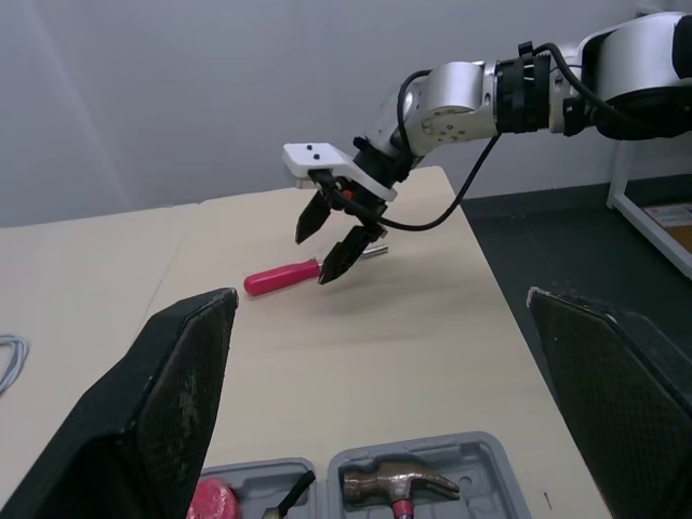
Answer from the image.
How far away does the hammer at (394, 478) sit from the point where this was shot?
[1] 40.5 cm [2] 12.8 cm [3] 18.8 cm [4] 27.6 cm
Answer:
4
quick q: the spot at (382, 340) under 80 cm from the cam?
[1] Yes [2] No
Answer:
1
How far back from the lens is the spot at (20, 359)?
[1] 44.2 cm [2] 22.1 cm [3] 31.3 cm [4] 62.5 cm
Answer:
1
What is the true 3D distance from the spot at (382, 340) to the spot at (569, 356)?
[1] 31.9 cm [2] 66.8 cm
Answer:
1
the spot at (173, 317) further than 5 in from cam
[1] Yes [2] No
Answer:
2
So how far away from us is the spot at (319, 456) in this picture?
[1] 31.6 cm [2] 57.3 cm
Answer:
1
